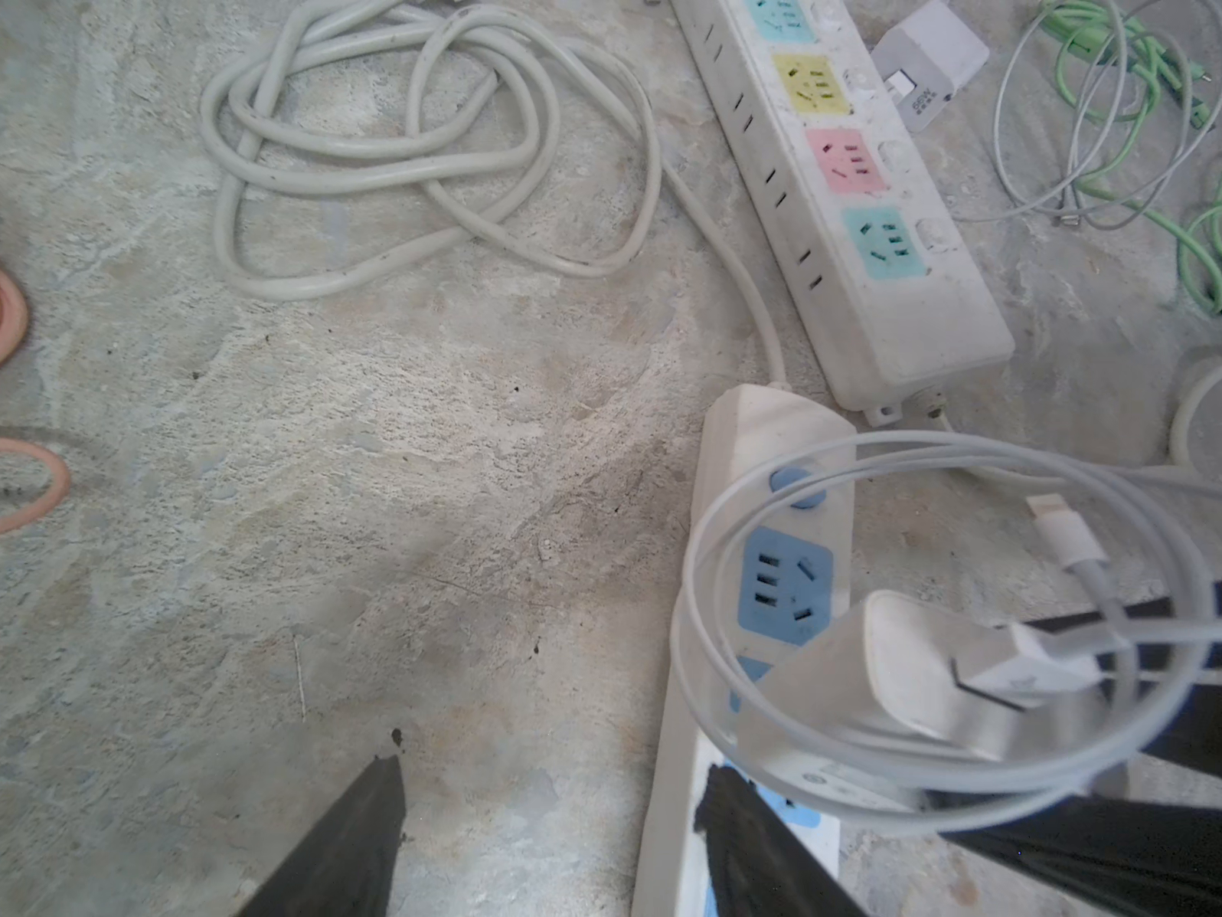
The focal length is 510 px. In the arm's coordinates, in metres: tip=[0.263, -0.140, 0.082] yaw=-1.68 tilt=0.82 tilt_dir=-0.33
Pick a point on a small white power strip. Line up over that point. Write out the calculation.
Small white power strip: at (896, 308)
Going straight down, the gripper lands at: (492, 739)
Offset right in the picture ≈ 0.163 m
Offset up in the picture ≈ 0.156 m
Picture right, in the arm's axes = (cos(yaw), sin(yaw)) = (cos(-1.68), sin(-1.68)) = (-0.109, -0.994)
Picture up, in the arm's axes = (-sin(yaw), cos(yaw)) = (0.994, -0.109)
Move = offset right · picture right + offset up · picture up = 0.163 · (-0.109, -0.994) + 0.156 · (0.994, -0.109) = (0.137, -0.179) m
New position = tip + move = (0.263, -0.140) + (0.137, -0.179) = (0.400, -0.319) m
Distance to move = √(0.137² + (-0.179)²) = 0.225 m
Lined up to begin with (within 0.02 m)? 0.225 ≥ 0.02, so no
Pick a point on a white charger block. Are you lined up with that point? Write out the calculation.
White charger block: at (927, 55)
Going straight down, the gripper lands at: (492, 739)
Offset right in the picture ≈ 0.224 m
Offset up in the picture ≈ 0.320 m
Picture right, in the arm's axes = (cos(yaw), sin(yaw)) = (cos(-1.68), sin(-1.68)) = (-0.109, -0.994)
Picture up, in the arm's axes = (-sin(yaw), cos(yaw)) = (0.994, -0.109)
Move = offset right · picture right + offset up · picture up = 0.224 · (-0.109, -0.994) + 0.320 · (0.994, -0.109) = (0.294, -0.258) m
New position = tip + move = (0.263, -0.140) + (0.294, -0.258) = (0.557, -0.398) m
Distance to move = √(0.294² + (-0.258)²) = 0.391 m
Lined up (within 0.02 m)? 0.391 ≥ 0.02, so no
